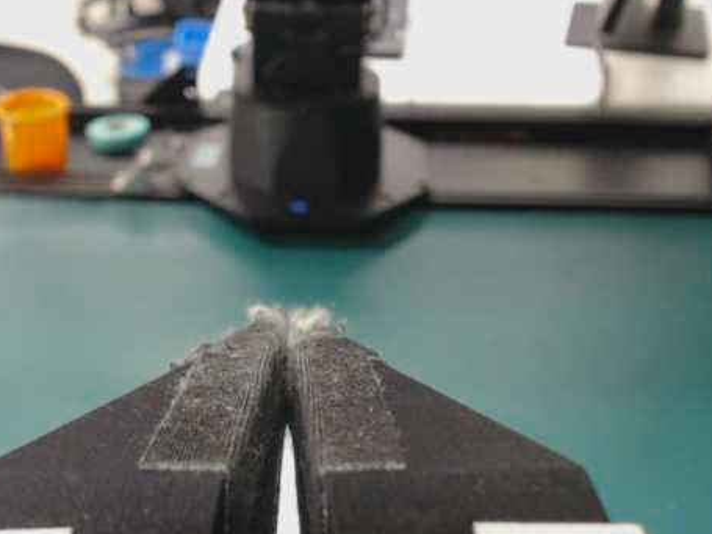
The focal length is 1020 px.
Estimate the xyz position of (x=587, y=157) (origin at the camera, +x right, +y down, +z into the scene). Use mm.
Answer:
(198, -93, 884)

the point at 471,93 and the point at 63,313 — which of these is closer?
the point at 63,313

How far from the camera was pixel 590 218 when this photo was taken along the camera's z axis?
811mm

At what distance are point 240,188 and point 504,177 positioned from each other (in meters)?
0.229

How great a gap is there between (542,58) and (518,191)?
0.404 meters

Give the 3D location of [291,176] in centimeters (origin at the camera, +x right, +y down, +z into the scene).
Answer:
(-4.5, -6.4, 71.3)

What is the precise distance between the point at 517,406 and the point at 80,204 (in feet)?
1.270

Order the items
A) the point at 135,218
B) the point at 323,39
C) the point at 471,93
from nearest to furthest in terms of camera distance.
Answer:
the point at 323,39
the point at 135,218
the point at 471,93

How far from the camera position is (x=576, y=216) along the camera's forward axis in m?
0.813

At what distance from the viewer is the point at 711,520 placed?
52.2cm

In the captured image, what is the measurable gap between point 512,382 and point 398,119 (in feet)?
1.141

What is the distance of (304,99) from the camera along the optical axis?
684 mm

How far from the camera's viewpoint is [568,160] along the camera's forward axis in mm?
876

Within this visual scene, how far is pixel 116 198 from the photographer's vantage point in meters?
0.790

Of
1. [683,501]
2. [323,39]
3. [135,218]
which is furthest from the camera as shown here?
[135,218]

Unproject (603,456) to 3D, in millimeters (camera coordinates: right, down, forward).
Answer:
(135, 104, 562)

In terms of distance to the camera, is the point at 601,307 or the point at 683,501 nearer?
the point at 683,501

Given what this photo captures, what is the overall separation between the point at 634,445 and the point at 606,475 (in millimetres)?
34

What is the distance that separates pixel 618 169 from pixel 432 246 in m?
0.203

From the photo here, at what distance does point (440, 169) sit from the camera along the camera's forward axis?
845 mm

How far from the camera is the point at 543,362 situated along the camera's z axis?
2.098ft

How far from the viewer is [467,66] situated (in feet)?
3.706

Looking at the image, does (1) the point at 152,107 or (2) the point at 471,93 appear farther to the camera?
(2) the point at 471,93
